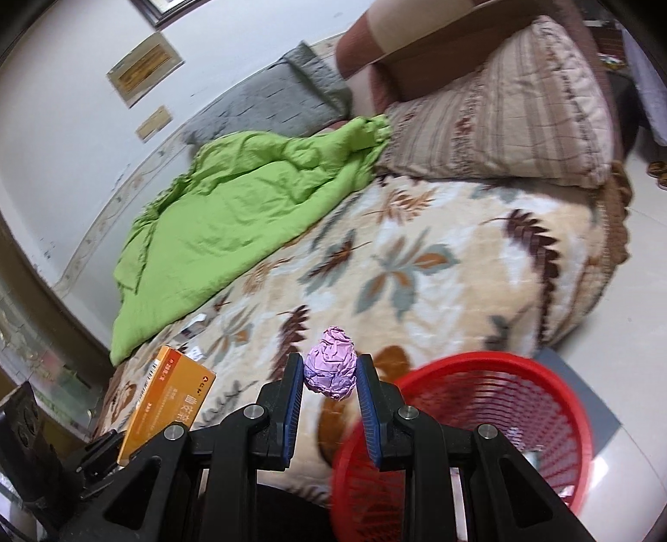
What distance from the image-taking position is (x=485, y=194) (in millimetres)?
368

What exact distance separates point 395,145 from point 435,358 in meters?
0.581

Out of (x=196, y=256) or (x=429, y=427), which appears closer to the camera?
(x=429, y=427)

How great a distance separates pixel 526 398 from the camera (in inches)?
6.44

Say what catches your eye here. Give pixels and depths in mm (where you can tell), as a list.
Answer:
- red mesh basket [522, 398]
- crumpled purple paper ball [330, 368]: 117 mm

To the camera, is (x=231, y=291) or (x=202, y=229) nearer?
(x=231, y=291)

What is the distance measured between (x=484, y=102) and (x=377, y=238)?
35.1 centimetres

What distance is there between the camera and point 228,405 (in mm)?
321

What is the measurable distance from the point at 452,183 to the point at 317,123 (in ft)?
2.176

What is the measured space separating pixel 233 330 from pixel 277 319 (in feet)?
0.435

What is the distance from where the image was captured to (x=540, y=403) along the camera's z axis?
149 mm

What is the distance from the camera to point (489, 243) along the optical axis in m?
0.293

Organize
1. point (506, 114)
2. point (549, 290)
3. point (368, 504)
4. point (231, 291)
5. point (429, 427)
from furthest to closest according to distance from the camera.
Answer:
point (231, 291) → point (506, 114) → point (549, 290) → point (368, 504) → point (429, 427)

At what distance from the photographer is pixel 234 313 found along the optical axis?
0.553 m

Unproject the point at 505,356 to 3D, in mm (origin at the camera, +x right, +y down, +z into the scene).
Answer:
(143, 67, 177)

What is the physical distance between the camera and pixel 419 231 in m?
0.404

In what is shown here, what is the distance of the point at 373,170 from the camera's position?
0.703 metres

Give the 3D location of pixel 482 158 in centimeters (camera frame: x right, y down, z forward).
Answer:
(25.4, -19.7, 37.3)
